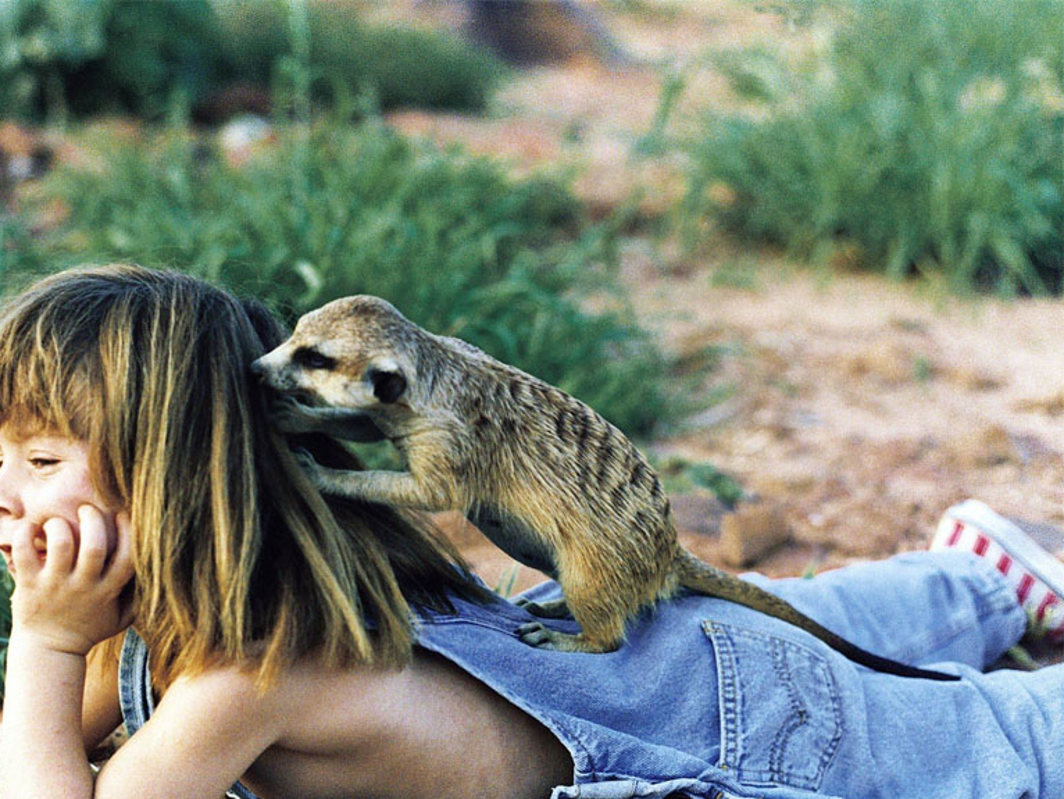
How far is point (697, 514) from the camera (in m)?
3.367
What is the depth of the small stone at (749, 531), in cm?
319.9
